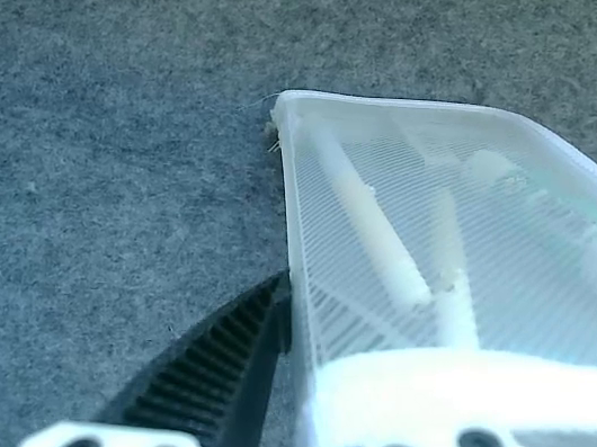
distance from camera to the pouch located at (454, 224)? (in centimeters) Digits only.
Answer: 23.4
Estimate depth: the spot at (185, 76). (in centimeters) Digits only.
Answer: 27.2
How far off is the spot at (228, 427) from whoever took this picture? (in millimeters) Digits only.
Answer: 87
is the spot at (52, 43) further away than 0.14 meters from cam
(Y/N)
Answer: Y.
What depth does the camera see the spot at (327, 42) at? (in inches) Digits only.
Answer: 10.9
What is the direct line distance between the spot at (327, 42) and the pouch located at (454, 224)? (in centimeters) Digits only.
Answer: 12.2
